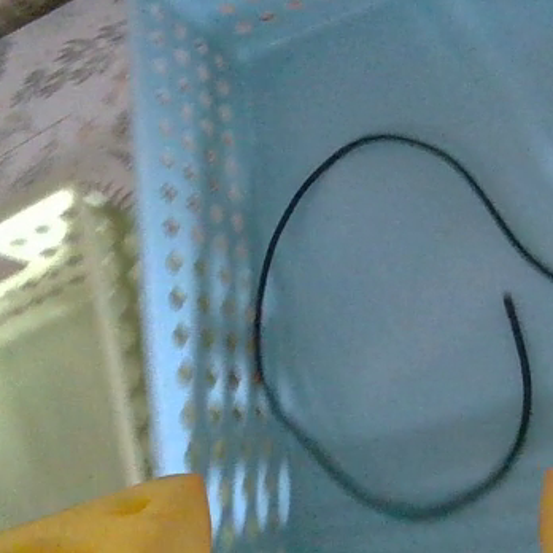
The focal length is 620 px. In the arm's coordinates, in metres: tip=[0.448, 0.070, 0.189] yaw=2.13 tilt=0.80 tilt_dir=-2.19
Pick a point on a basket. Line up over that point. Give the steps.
Basket: pixel (550, 35)
Spot straight below the gripper: (529, 465)
Gap right in the image: about 0.027 m
Gap up in the image: about 0.183 m
Image right, in the arm's axes = (cos(yaw), sin(yaw)) = (cos(2.13), sin(2.13)) = (-0.531, 0.848)
Image up, in the arm's axes = (-sin(yaw), cos(yaw)) = (-0.848, -0.531)
Move = gap right * image right + gap up * image up = 0.027 * (-0.531, 0.848) + 0.183 * (-0.848, -0.531) = (-0.170, -0.074) m
Goal = tip + move = (0.448, 0.070) + (-0.170, -0.074) = (0.278, -0.004) m
Length of the move = sqrt((-0.170)^2 + (-0.074)^2) = 0.185 m
Lined up to begin with (within 0.02 m)? 0.185 >= 0.02, so no
